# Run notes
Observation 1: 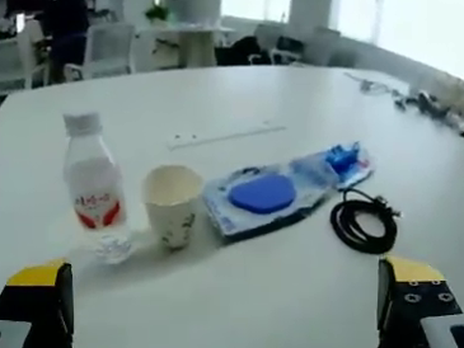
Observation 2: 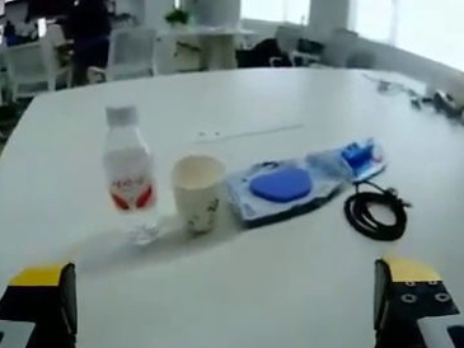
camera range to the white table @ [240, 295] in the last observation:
259 millimetres
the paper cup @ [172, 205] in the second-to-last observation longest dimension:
95 millimetres
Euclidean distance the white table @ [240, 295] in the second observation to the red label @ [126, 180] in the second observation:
170 millimetres
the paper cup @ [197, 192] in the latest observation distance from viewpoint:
297 millimetres
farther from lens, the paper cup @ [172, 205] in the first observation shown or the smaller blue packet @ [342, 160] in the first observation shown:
The smaller blue packet
